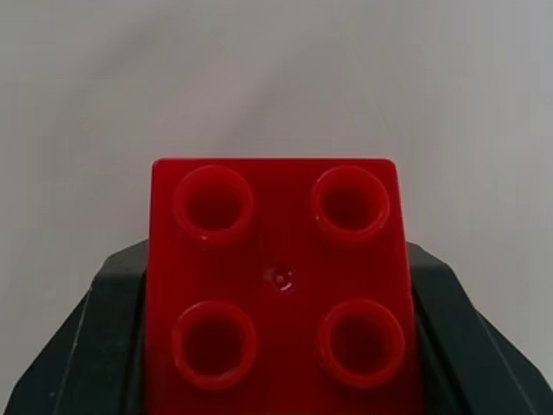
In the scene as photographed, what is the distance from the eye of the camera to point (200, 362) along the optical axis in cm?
6.6

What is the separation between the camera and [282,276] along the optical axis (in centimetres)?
7.0

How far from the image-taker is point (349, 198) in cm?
7.3

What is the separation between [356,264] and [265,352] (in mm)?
16

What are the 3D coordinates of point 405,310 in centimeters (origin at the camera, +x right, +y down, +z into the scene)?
(1.6, 1.3, 7.1)

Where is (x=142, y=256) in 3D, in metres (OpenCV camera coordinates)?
(-0.020, 0.007, 0.082)

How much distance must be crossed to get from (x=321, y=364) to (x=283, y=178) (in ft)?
0.076

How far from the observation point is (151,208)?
2.79 inches

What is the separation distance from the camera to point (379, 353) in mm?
68

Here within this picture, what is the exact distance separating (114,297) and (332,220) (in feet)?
0.097

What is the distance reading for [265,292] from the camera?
0.226 ft

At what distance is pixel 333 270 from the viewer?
0.232 feet

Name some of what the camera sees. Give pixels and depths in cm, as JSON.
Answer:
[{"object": "red cube", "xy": [280, 287], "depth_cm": 6.9}]

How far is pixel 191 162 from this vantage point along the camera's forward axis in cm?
7.2

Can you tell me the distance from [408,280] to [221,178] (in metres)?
0.027
